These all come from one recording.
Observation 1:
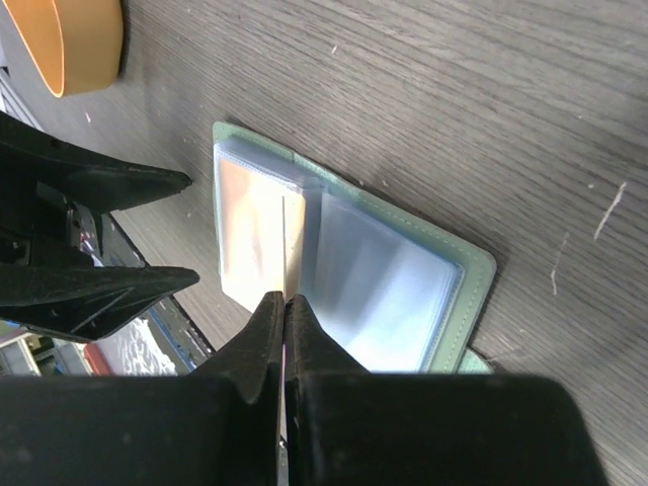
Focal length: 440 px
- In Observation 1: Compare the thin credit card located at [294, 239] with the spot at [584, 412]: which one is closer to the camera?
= spot at [584, 412]
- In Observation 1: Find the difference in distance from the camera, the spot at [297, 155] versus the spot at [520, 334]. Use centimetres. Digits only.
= 4.9
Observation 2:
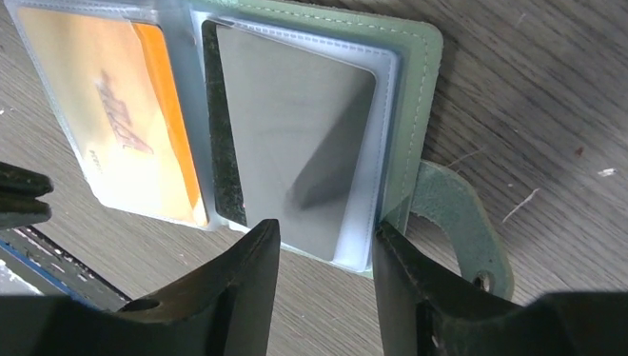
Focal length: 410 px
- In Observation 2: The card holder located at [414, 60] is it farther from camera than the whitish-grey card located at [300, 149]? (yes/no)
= No
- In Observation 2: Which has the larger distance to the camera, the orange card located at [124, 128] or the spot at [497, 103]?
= orange card located at [124, 128]
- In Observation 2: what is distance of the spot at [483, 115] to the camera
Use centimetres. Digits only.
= 10.9
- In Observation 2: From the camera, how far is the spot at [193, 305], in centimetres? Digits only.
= 7.4
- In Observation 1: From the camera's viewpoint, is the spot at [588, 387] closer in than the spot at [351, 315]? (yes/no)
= Yes
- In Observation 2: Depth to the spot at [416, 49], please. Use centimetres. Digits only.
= 10.2
